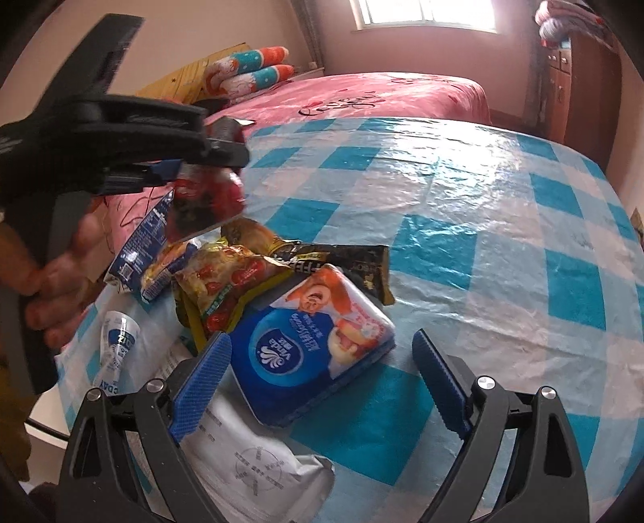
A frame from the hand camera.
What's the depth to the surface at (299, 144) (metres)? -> Roughly 0.328 m
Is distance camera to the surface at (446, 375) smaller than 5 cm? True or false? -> False
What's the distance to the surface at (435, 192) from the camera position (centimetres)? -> Roughly 19.0 cm
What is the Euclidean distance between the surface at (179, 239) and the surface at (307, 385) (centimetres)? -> Roughly 13.2 cm
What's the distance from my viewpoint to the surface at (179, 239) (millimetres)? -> Roughly 156 mm
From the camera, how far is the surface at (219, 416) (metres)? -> Roughly 0.094 m
